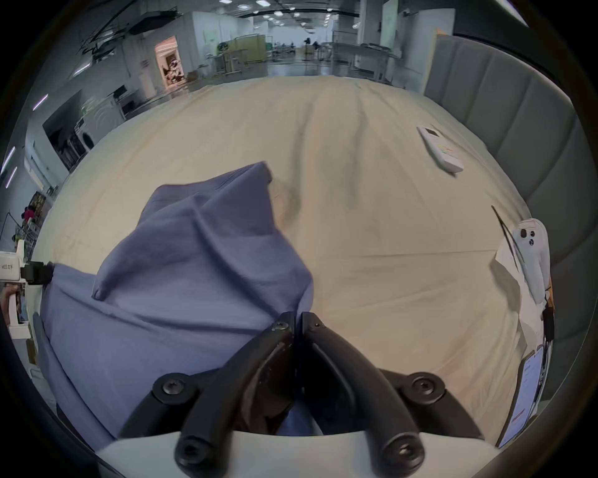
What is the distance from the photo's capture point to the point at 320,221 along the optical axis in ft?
0.492

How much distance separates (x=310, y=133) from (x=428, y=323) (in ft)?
0.861

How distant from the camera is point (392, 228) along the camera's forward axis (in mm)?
146

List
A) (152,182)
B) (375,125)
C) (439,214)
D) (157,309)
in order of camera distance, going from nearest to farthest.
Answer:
1. (157,309)
2. (439,214)
3. (152,182)
4. (375,125)

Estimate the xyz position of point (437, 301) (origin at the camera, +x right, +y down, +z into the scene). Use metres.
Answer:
(0.116, 0.052, 0.112)

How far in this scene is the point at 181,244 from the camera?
128 millimetres

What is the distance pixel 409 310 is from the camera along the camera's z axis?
111 millimetres

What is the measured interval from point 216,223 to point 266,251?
50mm

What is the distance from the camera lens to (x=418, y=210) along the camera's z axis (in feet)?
0.514

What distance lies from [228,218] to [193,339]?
99mm

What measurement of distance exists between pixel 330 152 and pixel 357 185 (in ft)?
0.205

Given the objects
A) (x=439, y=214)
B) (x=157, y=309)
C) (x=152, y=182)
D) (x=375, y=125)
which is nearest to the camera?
(x=157, y=309)

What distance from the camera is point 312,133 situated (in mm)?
225

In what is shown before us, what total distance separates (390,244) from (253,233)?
0.377 ft

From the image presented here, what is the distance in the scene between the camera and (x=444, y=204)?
0.532 feet

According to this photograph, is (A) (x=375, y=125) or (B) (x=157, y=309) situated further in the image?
(A) (x=375, y=125)

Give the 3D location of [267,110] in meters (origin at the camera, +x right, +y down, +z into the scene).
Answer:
(-0.062, -0.250, 0.279)

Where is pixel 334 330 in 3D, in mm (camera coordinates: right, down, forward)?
(24, 62, 109)

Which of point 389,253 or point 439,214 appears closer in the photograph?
point 389,253

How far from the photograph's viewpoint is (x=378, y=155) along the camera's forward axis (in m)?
0.200

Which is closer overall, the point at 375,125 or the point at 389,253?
the point at 389,253

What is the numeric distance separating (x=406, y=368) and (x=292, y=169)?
212mm

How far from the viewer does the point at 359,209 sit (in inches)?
6.16
